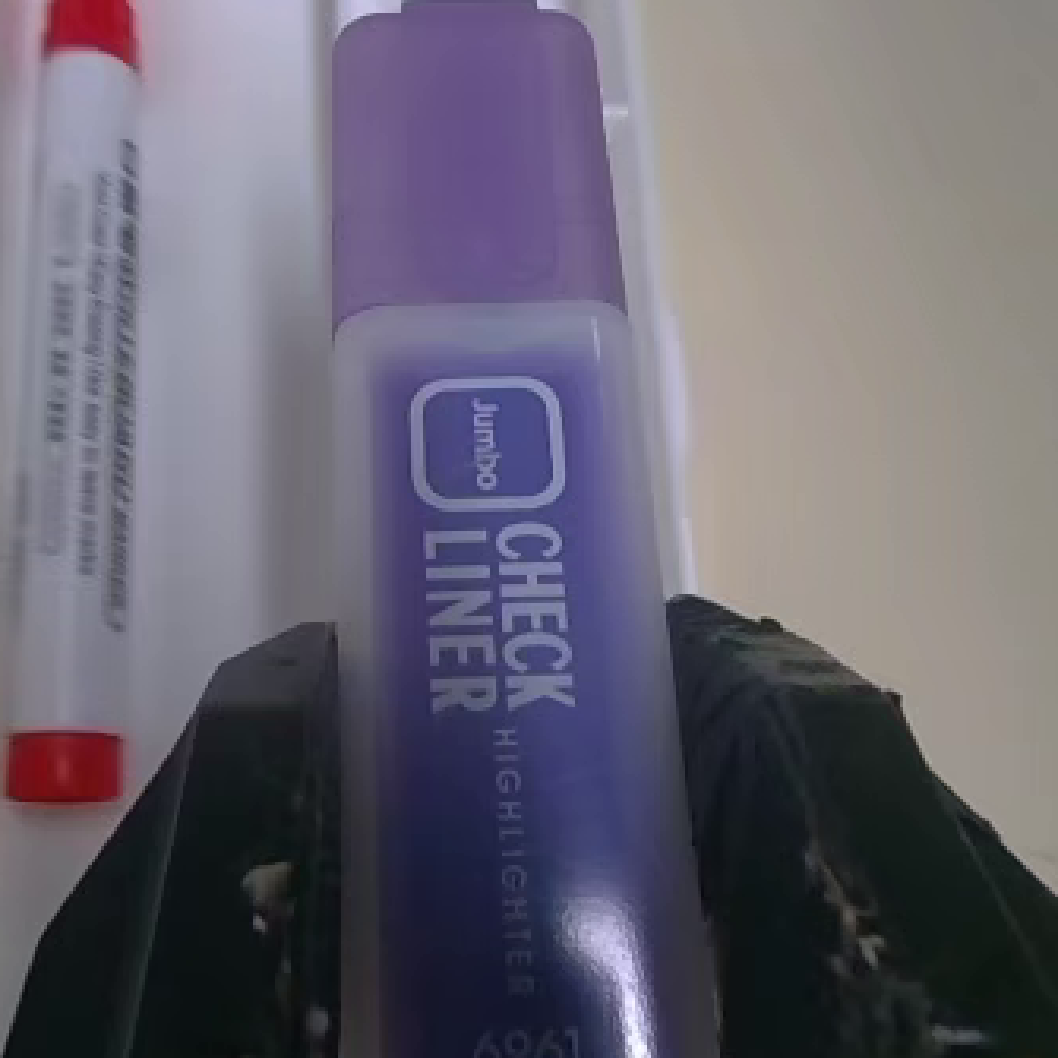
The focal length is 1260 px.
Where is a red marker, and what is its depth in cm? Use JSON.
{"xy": [74, 497], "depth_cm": 15.4}
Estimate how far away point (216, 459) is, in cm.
15.9
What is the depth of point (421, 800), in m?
0.081
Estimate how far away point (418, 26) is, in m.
0.107
